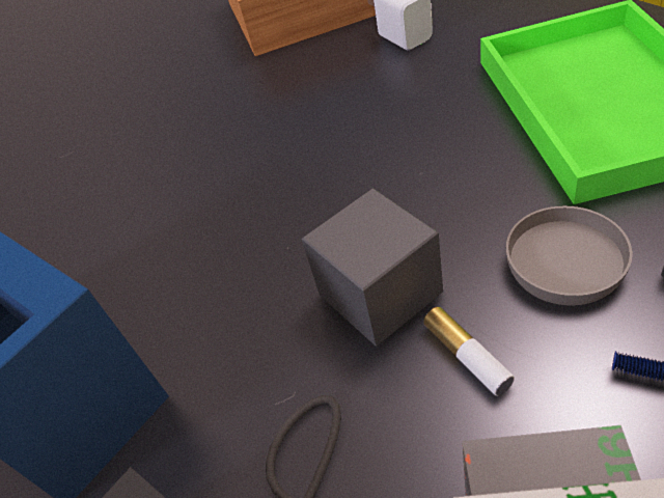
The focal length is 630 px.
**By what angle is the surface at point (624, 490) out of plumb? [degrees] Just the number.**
48

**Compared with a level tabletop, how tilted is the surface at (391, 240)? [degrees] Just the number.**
0

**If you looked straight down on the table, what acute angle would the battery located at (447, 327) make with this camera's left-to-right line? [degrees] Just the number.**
57

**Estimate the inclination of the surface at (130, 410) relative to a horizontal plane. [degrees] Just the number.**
90

